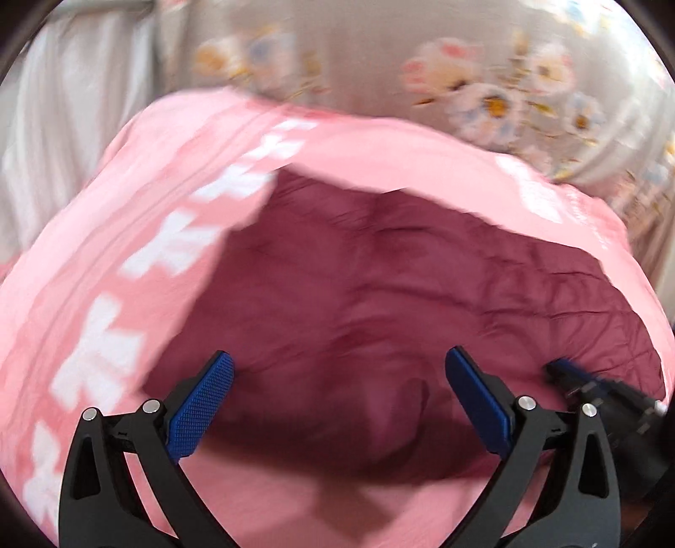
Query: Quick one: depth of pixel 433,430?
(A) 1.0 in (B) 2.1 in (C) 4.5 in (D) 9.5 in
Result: (C) 4.5 in
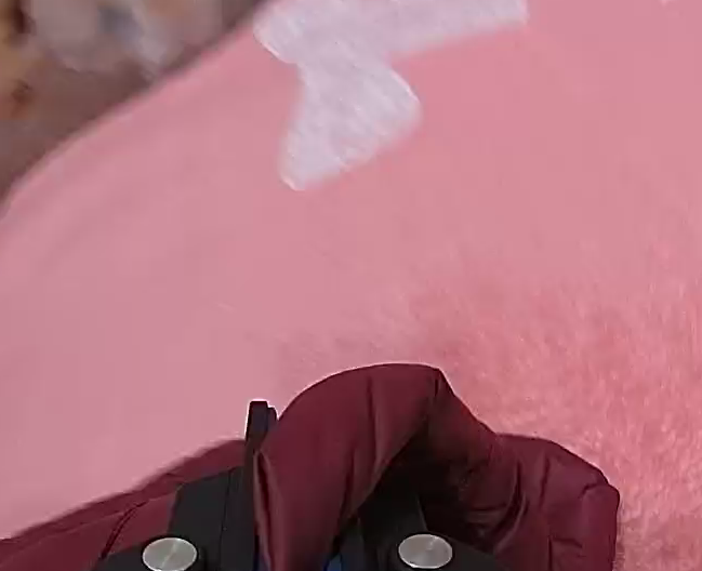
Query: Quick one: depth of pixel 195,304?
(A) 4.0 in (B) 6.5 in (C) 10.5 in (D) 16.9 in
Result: (D) 16.9 in
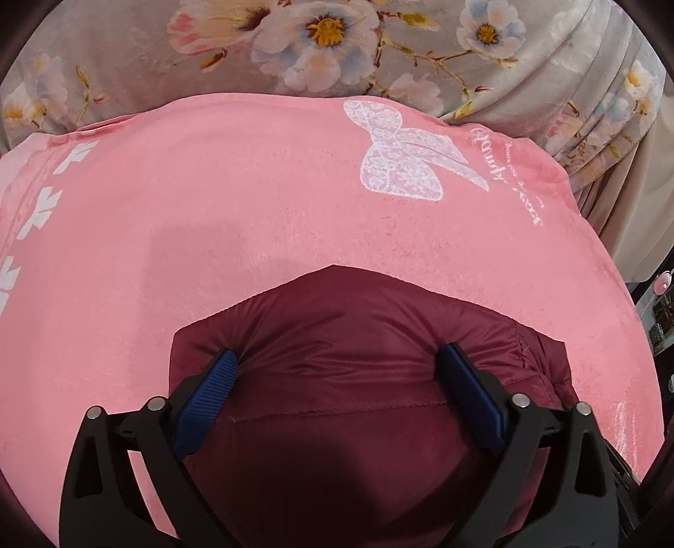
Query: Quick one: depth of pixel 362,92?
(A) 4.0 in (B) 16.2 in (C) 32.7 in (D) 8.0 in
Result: (B) 16.2 in
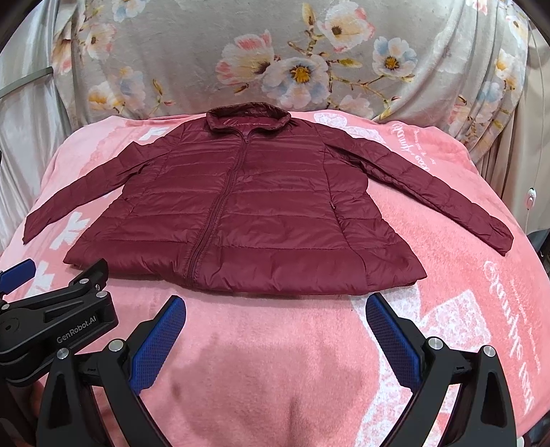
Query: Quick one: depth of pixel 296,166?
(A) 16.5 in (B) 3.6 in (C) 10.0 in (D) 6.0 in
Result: (A) 16.5 in
